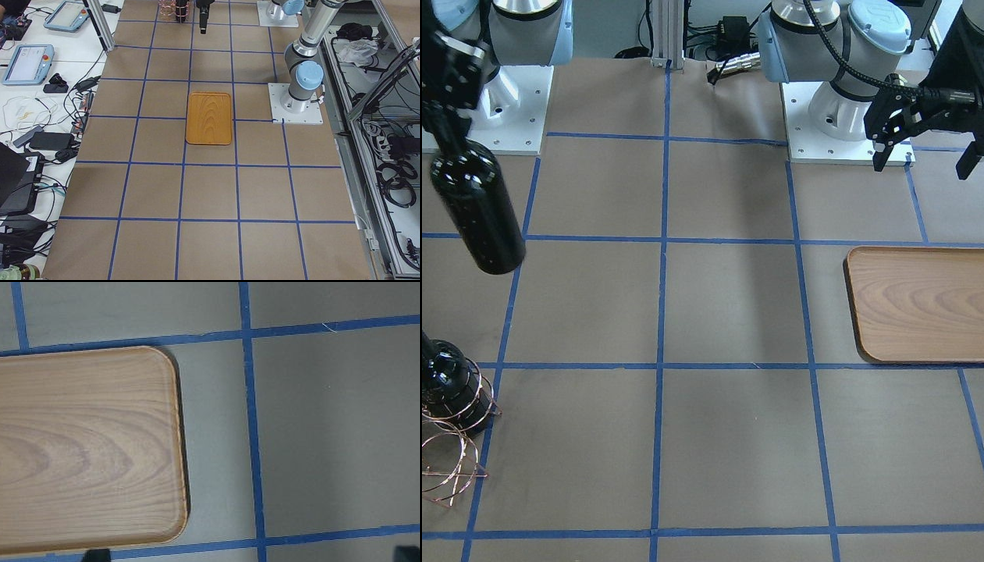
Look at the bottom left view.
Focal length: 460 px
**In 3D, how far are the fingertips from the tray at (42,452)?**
410 mm away.

